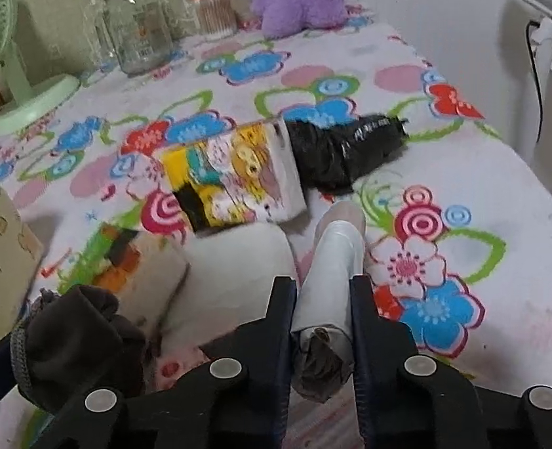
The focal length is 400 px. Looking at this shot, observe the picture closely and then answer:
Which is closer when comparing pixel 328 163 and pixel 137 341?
pixel 137 341

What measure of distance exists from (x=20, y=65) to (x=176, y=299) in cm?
57.9

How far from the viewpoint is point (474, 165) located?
0.232 metres

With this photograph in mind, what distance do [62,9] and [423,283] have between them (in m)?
0.721

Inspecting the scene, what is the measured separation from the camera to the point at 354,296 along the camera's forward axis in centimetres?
10.8

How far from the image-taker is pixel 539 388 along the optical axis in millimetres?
65

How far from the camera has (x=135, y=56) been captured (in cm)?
50.7

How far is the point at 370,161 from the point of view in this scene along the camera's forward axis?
243 millimetres

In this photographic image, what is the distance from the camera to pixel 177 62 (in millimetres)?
526

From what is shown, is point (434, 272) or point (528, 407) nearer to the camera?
point (528, 407)

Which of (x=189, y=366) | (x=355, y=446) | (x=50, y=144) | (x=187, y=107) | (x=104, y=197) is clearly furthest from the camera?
(x=50, y=144)

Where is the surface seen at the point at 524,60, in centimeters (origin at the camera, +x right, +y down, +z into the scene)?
(51.4, -33.6, 67.4)

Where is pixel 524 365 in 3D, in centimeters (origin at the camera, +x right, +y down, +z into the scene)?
(10.0, 6.2, 13.8)

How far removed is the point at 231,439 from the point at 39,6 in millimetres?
774

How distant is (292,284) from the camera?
0.384 ft

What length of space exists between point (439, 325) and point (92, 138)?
39.0cm

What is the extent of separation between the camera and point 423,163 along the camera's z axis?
24.6 cm

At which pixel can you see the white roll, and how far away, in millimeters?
[333, 270], 121 millimeters
